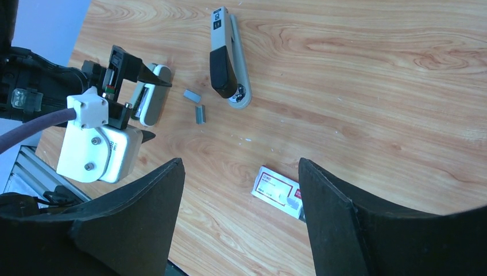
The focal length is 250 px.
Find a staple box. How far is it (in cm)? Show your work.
Pixel: (278, 190)
Opposite edges: (276, 208), (290, 178)
Size in the image = sqrt((290 - 276)^2 + (208 - 178)^2) = 33 px
Physical size: about 3.9 cm
Distance from the camera = focal length * physical size / size in the image = 250 * 3.9 / 33 = 29.5 cm
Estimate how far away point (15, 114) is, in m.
0.20
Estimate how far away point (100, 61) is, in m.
0.53
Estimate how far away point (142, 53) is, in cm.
47.1
